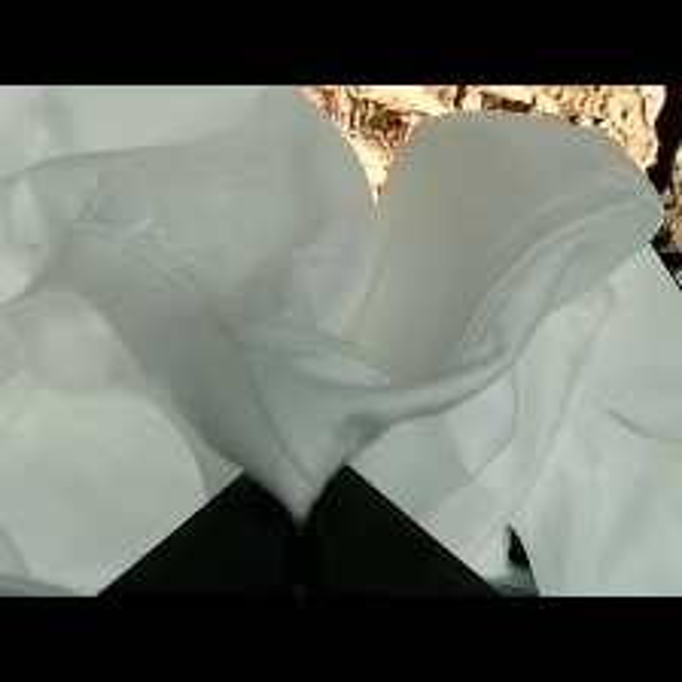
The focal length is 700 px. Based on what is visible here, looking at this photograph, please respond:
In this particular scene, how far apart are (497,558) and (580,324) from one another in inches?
5.53

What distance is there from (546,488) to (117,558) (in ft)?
0.867

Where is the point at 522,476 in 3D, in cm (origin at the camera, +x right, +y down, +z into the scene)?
(11.9, 5.2, 36.8)

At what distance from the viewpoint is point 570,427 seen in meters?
0.378

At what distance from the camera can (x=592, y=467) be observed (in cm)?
38.1

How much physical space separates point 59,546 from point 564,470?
30.7 cm

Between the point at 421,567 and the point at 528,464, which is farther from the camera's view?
the point at 528,464

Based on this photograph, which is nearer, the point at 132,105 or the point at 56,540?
the point at 132,105

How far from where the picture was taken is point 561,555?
0.392 m

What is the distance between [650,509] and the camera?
0.382 meters

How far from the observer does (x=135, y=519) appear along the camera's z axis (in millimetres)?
435

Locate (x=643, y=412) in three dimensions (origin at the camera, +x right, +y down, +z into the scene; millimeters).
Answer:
(185, 18, 372)

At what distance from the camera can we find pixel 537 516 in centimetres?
38.9

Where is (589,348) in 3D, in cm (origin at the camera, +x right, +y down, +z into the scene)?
(15.2, -1.6, 36.2)

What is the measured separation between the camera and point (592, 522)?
1.269 ft

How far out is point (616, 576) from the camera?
393 mm

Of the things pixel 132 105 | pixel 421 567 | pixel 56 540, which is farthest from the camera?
pixel 56 540

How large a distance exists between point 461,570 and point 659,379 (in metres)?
0.264

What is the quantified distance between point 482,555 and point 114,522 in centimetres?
22.3

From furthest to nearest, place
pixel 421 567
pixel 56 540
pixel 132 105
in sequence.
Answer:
1. pixel 56 540
2. pixel 132 105
3. pixel 421 567

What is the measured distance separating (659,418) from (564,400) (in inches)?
2.24

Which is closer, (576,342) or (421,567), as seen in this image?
(421,567)

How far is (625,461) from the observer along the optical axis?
0.380 metres
